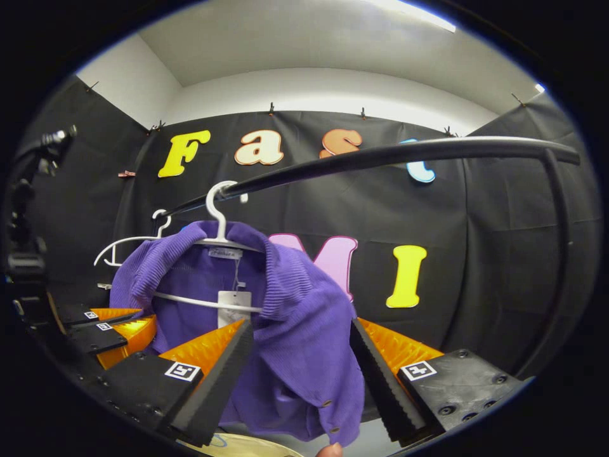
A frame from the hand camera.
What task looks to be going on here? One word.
Hanging

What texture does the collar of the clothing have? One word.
Ribbed

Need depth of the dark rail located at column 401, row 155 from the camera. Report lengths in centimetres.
Approximately 13.7 cm

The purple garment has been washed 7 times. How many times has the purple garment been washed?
7 times

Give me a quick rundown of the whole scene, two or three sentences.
A purple knit garment hangs on a white hanger from a dark rail, with another white hanger further along. Behind it are black backdrop sheets with big colourful letters stuck on them. Gripper jaws with orange parts and black-and-white square markers show in the lower part of the view.

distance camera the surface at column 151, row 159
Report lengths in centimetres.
Approximately 85.8 cm

